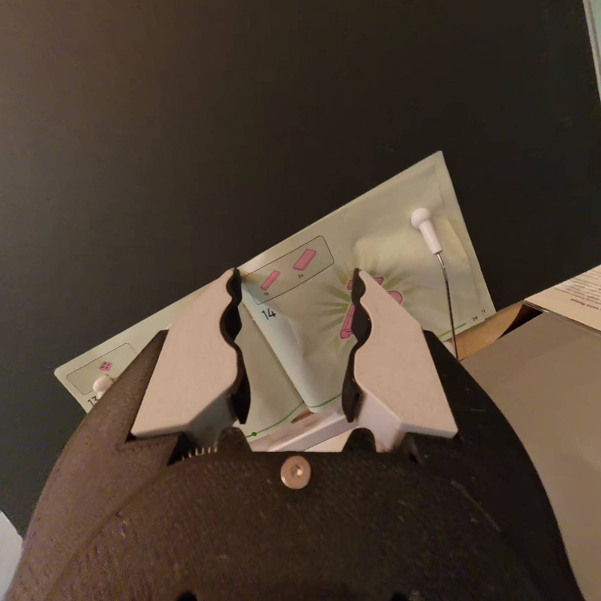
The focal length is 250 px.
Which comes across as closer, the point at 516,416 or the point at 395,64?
the point at 395,64

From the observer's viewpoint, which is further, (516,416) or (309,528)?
(516,416)

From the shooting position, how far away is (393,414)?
0.064 metres

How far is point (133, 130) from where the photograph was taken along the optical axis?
123mm

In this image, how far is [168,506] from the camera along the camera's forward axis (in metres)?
0.045

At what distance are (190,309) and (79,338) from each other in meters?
0.100

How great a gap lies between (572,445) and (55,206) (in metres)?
0.391

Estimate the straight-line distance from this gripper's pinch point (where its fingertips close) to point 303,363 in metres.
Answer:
0.054

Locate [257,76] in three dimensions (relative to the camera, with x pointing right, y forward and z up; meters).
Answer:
(-0.021, 0.120, 0.107)

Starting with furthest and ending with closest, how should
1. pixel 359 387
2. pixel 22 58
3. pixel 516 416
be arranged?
1. pixel 516 416
2. pixel 22 58
3. pixel 359 387

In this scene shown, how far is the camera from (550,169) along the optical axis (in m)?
0.135

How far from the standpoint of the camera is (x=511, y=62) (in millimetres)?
121

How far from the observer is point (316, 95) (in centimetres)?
12.3

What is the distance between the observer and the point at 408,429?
0.062 metres

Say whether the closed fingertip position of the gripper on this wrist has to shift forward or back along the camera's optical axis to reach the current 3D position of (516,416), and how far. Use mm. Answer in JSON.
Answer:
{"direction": "forward", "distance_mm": 78}

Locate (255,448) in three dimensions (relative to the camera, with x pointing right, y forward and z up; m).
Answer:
(-0.029, 0.163, -0.095)

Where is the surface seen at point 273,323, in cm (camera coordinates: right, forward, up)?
(-1.6, 15.0, -1.4)

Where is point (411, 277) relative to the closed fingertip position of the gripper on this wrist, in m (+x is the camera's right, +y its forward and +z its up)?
(0.066, -0.002, -0.001)

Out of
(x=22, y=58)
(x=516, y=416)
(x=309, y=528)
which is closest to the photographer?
(x=309, y=528)

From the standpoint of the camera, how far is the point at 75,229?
0.134 meters

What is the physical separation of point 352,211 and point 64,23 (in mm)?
153

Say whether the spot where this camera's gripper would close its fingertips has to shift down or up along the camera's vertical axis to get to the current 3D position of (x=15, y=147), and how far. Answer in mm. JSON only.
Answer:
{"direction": "up", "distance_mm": 60}

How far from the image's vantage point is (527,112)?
12.7 centimetres

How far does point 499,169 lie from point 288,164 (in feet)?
0.369

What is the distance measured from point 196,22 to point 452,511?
19.1 cm

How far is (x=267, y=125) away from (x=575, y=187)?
169 mm

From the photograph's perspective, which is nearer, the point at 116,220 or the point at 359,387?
the point at 359,387
